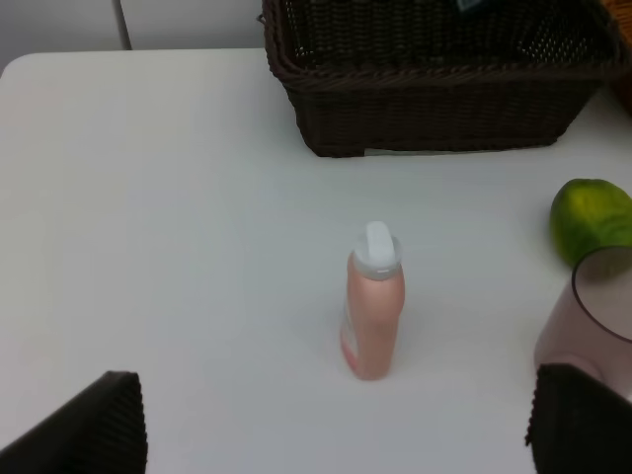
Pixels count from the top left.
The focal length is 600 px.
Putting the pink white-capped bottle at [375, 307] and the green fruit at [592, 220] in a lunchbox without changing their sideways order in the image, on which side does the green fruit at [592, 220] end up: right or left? Right
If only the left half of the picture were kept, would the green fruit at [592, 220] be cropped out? Yes
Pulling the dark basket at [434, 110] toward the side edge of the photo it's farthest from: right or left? Left
